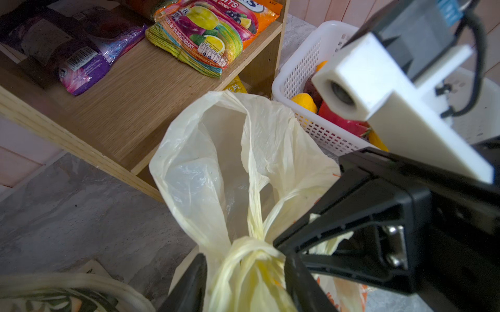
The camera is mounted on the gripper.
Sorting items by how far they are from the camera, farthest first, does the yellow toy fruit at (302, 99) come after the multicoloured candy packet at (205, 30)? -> No
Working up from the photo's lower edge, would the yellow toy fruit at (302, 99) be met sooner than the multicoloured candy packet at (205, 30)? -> Yes
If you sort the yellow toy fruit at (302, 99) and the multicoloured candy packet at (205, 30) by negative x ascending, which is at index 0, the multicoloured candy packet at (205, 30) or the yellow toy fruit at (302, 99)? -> The yellow toy fruit
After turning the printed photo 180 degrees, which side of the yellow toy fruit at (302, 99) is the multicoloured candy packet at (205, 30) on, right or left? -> Right
